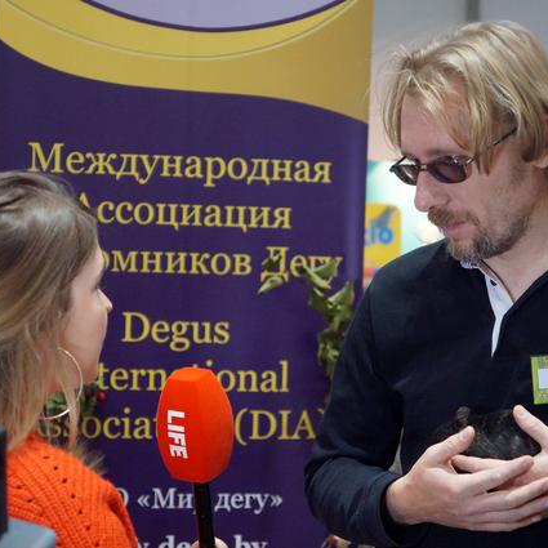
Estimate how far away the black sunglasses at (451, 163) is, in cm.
156.3
